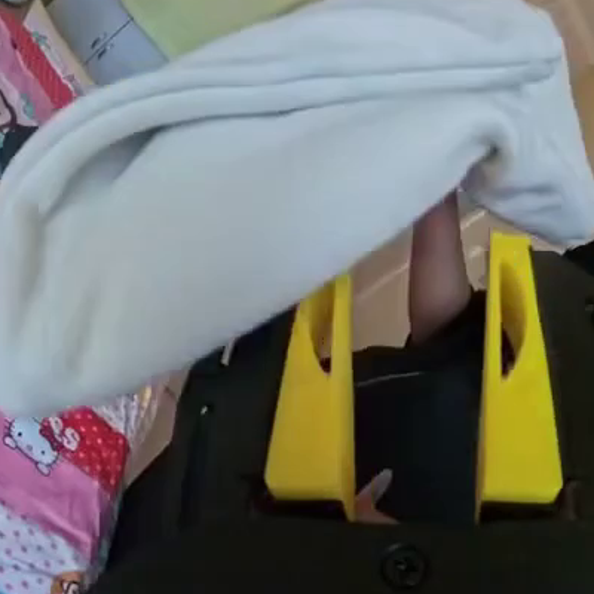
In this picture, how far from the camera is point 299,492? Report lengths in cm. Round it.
It's roughly 7 centimetres from the lens.
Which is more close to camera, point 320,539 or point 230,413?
Pretty sure it's point 320,539.
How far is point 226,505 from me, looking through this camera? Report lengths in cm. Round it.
Somewhere near 7 centimetres.
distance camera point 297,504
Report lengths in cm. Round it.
7 centimetres, roughly.
